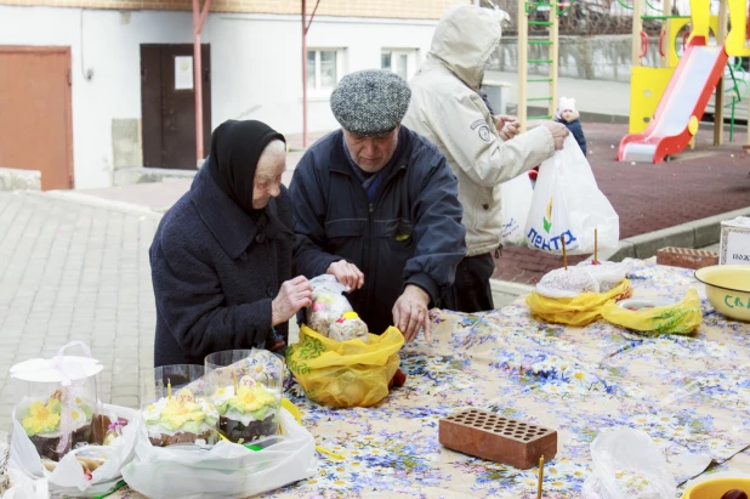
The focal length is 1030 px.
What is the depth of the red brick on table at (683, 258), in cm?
503.5
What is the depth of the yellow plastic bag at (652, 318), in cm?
397.5
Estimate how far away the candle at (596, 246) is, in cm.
464.8
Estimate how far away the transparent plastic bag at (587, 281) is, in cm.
423.0
